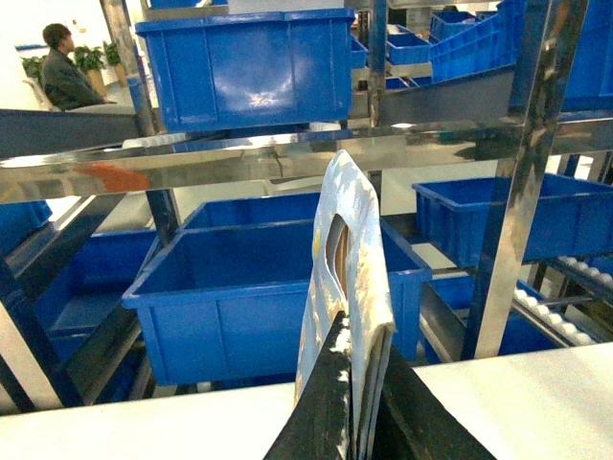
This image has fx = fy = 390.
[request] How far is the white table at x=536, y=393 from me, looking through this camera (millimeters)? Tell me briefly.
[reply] Depth: 511 mm.
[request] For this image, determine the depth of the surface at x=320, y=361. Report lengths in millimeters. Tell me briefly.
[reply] Maybe 76 mm.
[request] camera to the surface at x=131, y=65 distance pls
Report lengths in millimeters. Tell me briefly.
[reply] Its depth is about 967 mm.
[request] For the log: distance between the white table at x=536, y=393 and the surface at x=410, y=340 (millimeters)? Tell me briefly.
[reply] Close to 186 mm.
